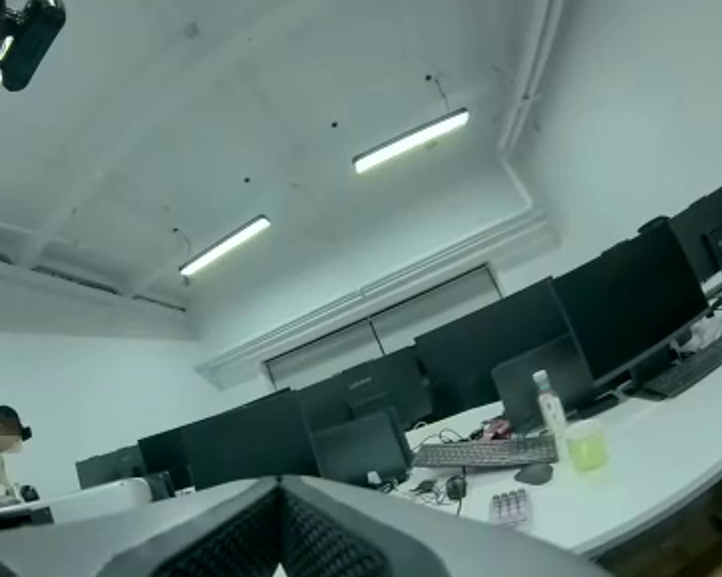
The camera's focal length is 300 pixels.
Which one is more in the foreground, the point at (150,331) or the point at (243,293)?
point at (150,331)
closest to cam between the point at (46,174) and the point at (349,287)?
point at (46,174)
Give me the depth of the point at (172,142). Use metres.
2.18
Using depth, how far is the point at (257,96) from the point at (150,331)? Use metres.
3.15
